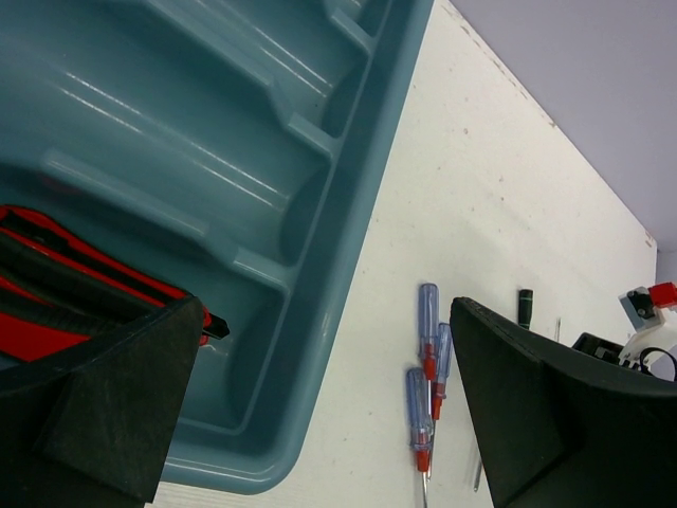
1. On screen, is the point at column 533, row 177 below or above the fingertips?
above
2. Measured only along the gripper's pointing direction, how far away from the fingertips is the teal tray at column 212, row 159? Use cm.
18.5 centimeters
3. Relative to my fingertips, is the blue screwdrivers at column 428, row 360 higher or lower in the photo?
lower
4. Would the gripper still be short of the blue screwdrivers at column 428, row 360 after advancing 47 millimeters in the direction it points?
yes
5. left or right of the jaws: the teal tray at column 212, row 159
left
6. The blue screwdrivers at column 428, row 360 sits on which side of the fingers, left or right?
right
